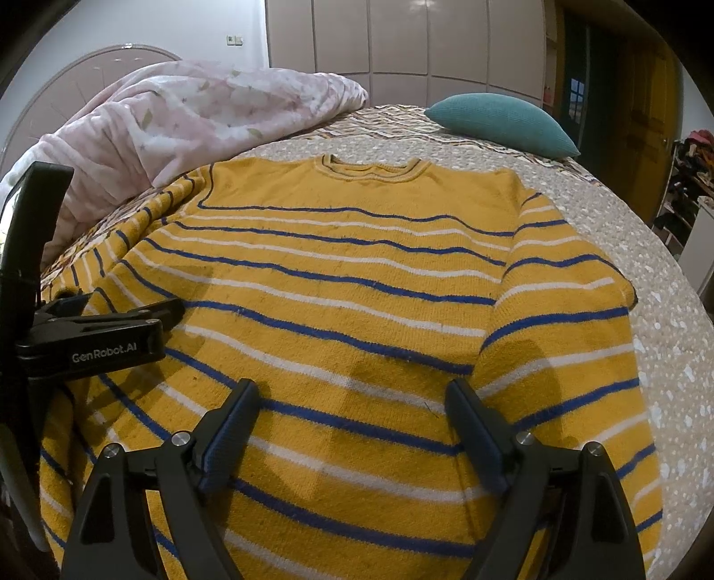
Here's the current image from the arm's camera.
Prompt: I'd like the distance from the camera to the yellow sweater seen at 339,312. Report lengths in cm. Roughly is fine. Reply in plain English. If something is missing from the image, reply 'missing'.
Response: 15 cm, roughly.

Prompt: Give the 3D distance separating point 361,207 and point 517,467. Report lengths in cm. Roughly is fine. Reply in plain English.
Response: 22 cm

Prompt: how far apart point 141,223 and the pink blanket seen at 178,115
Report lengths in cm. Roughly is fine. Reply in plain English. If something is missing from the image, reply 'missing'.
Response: About 35 cm.

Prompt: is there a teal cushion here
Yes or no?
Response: Yes

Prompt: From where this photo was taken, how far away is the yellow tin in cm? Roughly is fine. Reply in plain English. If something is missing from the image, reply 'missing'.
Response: missing

